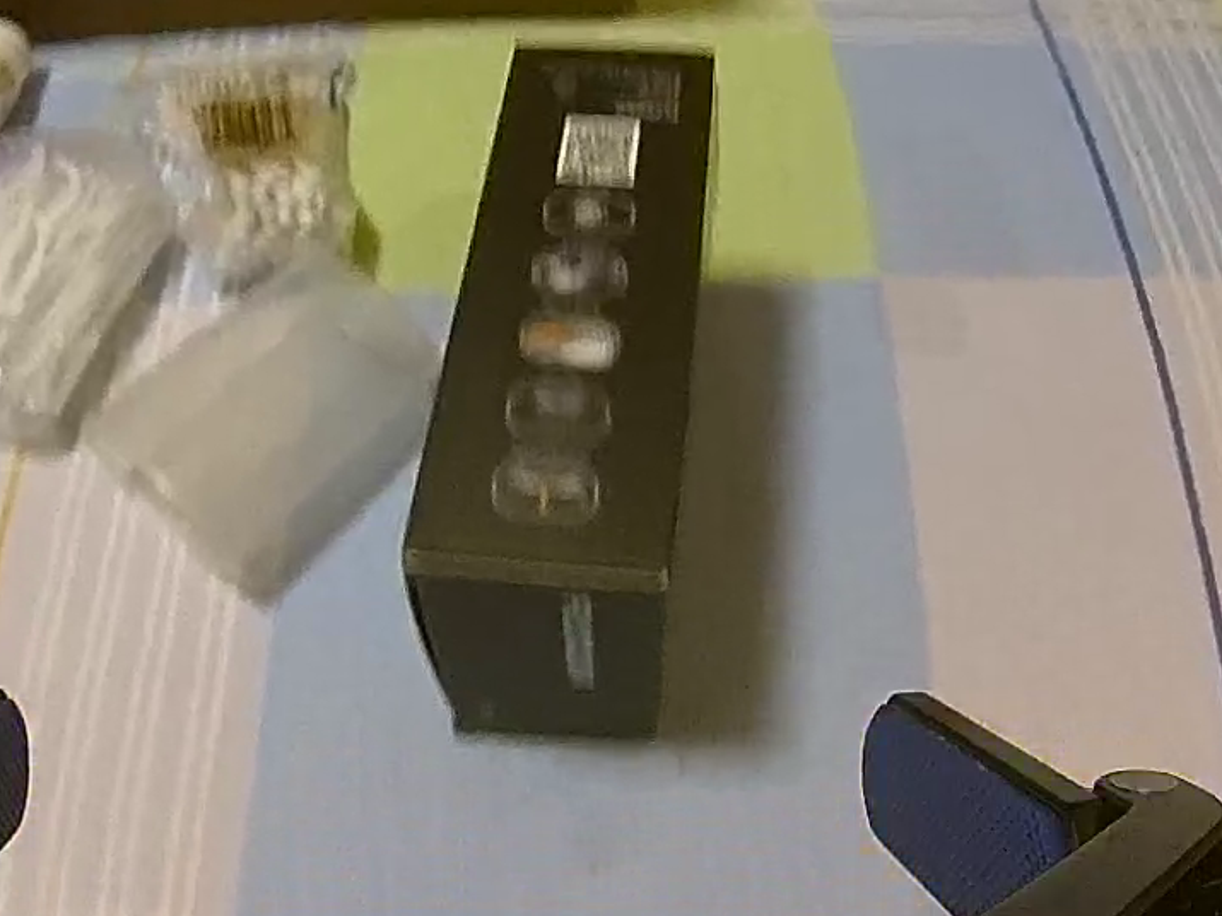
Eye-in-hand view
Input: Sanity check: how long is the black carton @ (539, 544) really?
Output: 14.2 centimetres.
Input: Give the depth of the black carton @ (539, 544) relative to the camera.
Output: 20.3 centimetres.
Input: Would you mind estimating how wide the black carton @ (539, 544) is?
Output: 4.3 centimetres.
